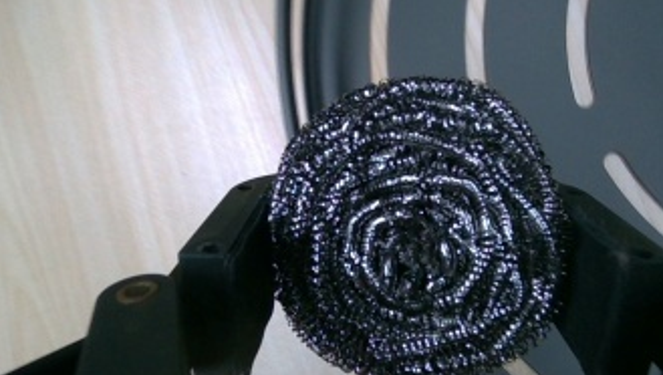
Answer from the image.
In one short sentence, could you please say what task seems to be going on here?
The gripper seems to be picking up or putting down a metal scourer by a dark slotted container.
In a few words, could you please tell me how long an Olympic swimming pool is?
50 metres long
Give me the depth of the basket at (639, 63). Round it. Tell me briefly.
Maybe 16 cm.
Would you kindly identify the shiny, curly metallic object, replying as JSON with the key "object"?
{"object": "steel-wool scourer"}
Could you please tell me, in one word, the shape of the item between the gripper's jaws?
Round
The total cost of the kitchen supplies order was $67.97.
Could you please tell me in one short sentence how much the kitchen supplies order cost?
The kitchen supplies order cost $67.97.
